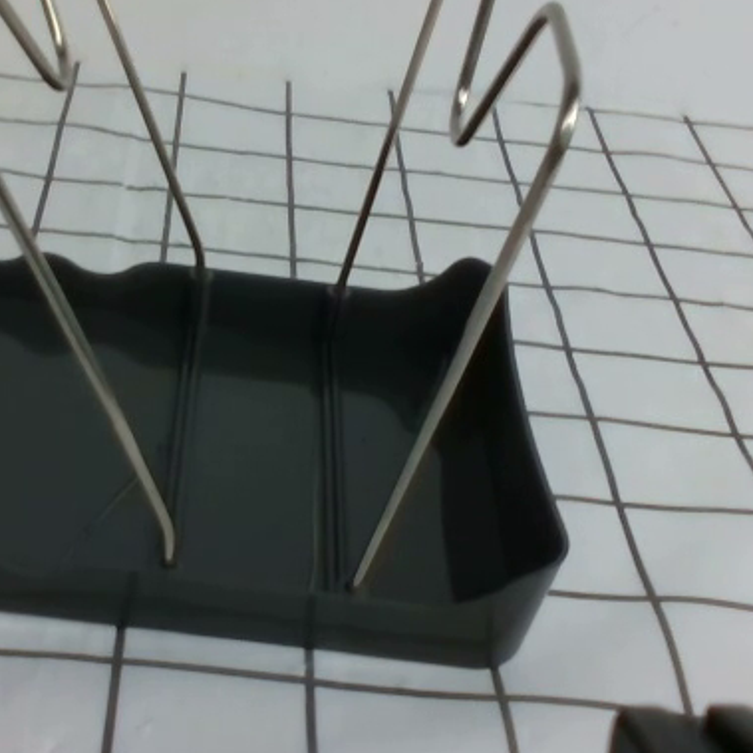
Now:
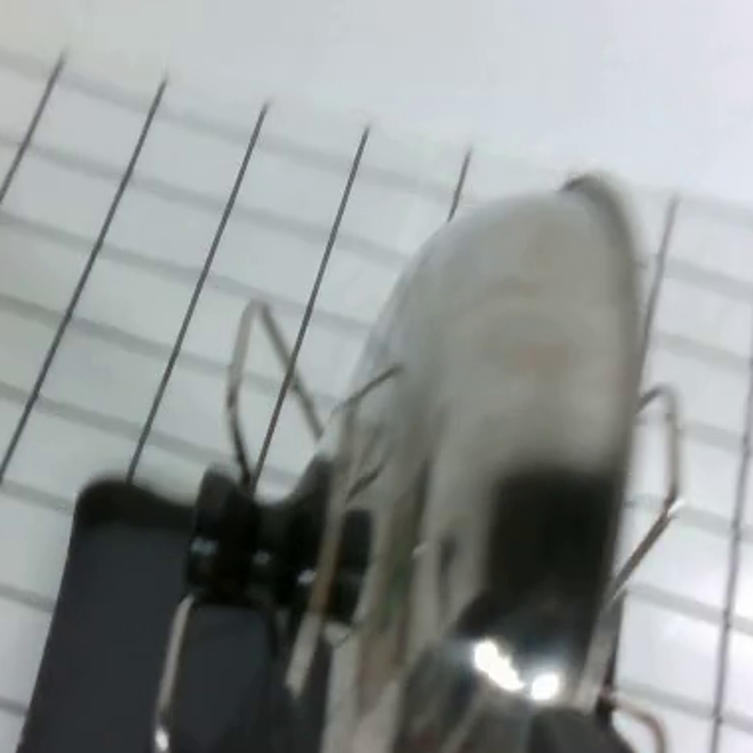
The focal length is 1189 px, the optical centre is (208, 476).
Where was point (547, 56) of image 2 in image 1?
out of view
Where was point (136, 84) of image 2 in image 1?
out of view
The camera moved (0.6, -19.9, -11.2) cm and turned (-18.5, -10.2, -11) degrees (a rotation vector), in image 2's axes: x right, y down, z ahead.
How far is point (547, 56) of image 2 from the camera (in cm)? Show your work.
Match in image 1: out of view, so can't triangulate
Estimated depth ≈ 55.0 cm
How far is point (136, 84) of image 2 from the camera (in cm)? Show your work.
Match in image 1: out of view, so can't triangulate
Estimated depth ≈ 57.9 cm
